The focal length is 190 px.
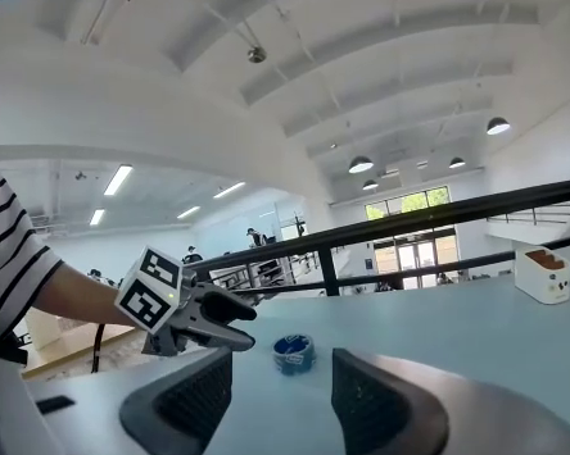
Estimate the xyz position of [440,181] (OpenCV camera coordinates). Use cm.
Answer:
(510.9, -163.8, 544.0)

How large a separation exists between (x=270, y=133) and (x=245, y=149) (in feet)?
3.83

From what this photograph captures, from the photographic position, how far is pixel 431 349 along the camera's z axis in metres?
0.27

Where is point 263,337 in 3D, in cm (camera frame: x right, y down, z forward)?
(-6.1, 32.2, 50.8)

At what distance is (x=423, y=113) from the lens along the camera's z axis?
13.477 ft

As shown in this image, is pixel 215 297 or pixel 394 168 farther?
pixel 394 168

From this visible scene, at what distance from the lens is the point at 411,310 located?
0.45m

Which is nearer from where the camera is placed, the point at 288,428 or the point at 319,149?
the point at 288,428

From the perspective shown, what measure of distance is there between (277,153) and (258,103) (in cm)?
111.8

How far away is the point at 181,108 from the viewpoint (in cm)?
215.3

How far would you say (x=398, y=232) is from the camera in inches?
27.23

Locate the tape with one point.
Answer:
(293, 350)

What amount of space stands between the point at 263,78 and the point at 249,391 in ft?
13.23

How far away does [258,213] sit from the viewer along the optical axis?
542.1cm

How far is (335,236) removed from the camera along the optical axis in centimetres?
80.0

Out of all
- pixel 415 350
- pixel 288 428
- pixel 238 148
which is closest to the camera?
pixel 288 428

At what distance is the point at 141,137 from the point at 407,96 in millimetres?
5015

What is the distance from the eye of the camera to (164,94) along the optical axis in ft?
6.38
